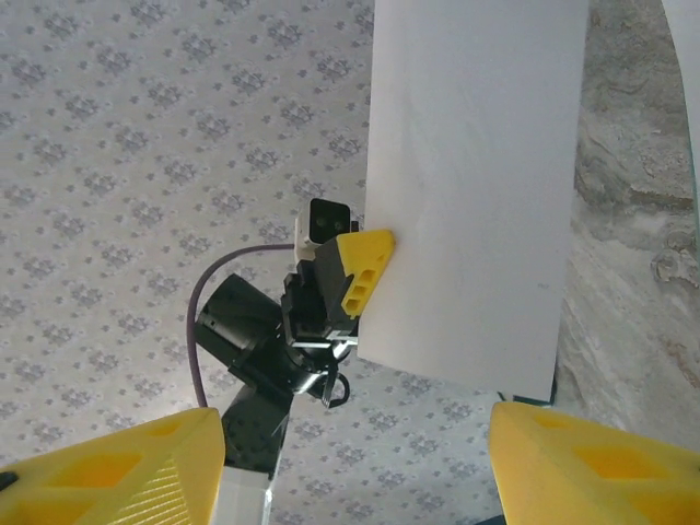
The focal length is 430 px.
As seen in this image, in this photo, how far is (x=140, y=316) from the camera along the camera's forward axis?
27.58 inches

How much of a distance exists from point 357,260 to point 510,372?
119mm

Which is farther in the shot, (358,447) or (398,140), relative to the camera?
(358,447)

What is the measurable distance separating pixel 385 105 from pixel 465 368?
17.9cm

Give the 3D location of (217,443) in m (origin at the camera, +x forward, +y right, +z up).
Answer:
(0.091, -0.029, -0.039)

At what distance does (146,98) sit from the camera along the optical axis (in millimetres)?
642

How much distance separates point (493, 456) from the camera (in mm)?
91

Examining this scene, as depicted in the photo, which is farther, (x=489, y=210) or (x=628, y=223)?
(x=628, y=223)

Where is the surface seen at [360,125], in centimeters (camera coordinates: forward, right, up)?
(65.1, 1.4, 21.0)

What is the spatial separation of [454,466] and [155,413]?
53.0 centimetres

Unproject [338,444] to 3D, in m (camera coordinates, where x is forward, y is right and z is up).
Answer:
(0.744, -0.023, -0.317)

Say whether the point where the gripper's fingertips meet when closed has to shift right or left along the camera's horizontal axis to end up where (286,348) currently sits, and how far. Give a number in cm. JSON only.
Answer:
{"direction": "left", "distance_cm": 5.8}

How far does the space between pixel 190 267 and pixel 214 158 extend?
0.178m

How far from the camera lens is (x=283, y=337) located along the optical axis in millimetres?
379

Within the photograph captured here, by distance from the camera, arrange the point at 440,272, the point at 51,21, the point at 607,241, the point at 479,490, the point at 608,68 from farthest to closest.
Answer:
the point at 479,490 → the point at 51,21 → the point at 607,241 → the point at 608,68 → the point at 440,272

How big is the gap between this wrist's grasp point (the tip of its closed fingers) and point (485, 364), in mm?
152

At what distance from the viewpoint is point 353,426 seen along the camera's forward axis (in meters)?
0.738

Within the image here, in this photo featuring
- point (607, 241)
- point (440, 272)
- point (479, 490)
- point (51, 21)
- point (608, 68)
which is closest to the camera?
point (440, 272)

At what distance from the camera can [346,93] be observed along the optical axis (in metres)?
0.643

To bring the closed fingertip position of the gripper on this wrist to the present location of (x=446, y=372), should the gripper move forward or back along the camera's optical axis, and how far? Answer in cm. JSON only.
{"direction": "forward", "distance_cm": 15.2}

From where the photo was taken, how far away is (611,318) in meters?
0.396

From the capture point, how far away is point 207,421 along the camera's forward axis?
0.085m

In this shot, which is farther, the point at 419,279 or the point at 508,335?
the point at 419,279

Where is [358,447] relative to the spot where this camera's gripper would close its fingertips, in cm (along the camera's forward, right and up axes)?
(65.2, 1.1, -28.8)

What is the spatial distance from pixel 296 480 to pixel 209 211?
49.2 centimetres

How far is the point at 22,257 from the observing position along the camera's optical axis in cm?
68.2

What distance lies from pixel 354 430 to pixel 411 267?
0.547 metres
